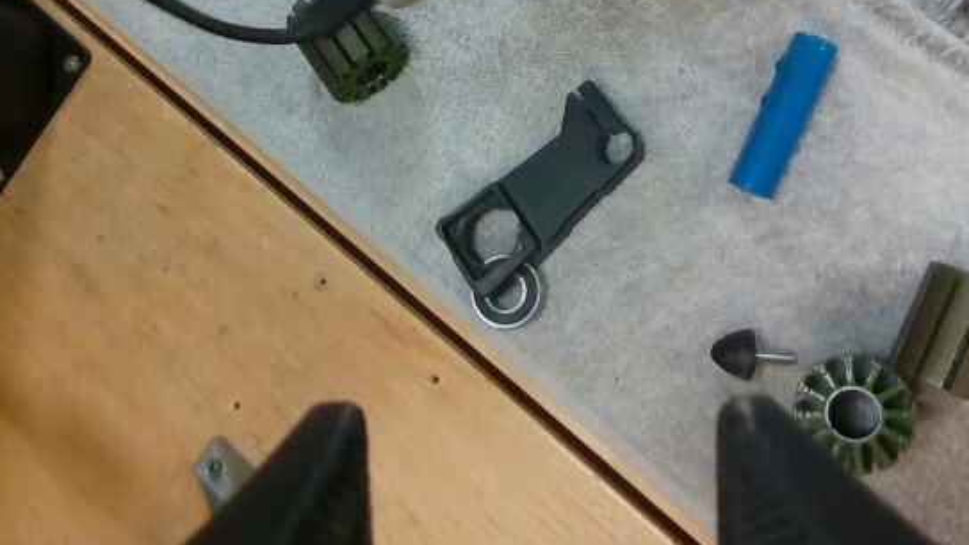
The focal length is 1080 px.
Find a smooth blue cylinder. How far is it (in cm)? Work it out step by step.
Pixel: (804, 68)
Endpoints: (749, 191), (818, 36)
Size in the image = √((818 − 749)² + (191 − 36)²) = 170 px
Physical size ≈ 6.5 cm
Depth = focal length × physical size ÷ size in the image = 1080 × 6.5 ÷ 170 = 41.3 cm
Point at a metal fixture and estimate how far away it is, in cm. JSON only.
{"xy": [855, 403], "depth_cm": 37.5}
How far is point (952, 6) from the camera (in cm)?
41.3
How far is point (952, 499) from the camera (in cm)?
39.3
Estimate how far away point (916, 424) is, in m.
0.40
